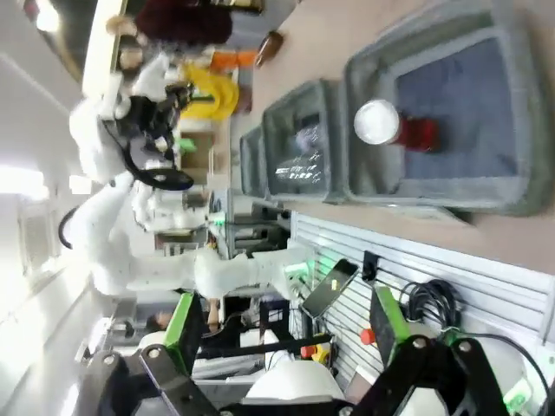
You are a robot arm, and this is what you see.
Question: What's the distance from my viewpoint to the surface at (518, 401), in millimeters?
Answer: About 301 mm

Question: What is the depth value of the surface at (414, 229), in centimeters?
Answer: About 43.1 cm

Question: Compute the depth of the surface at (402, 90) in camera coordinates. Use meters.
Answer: About 0.422 m

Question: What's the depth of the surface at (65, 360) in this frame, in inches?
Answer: About 99.4 in

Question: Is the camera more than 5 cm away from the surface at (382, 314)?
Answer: Yes

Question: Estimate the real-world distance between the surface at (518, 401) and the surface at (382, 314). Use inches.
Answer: About 17.1 in

